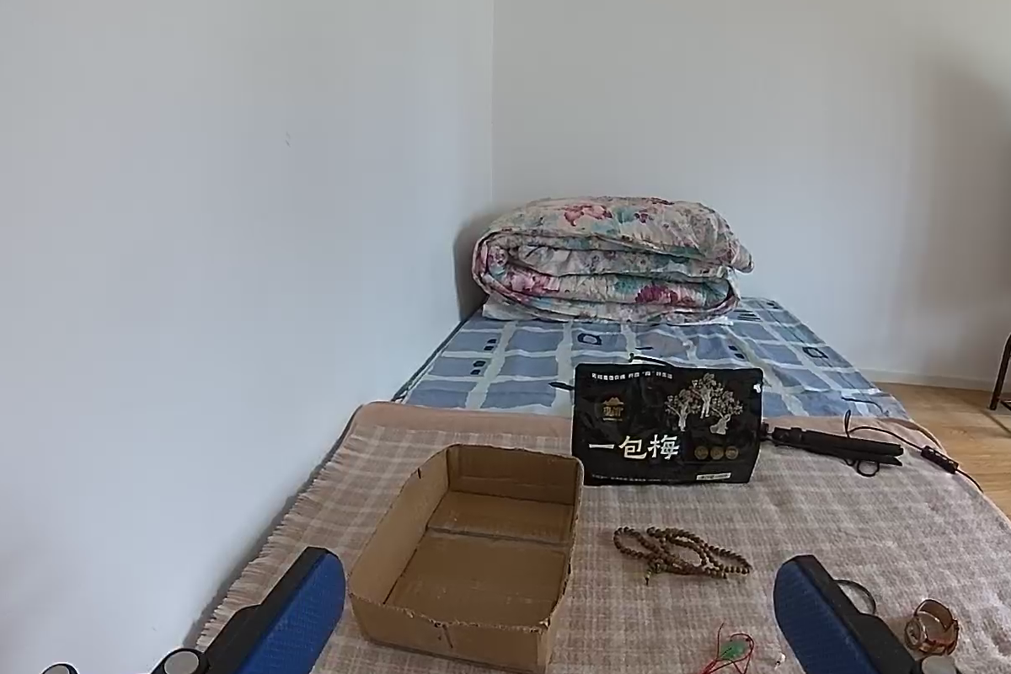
- Of the right or left border of the picture, which does the black snack bag at 667,422 sit nearer to?
- right
- If this photo were rotated 90 degrees counterclockwise, would the black snack bag at 667,422 end up nearer the bottom or top?
- top
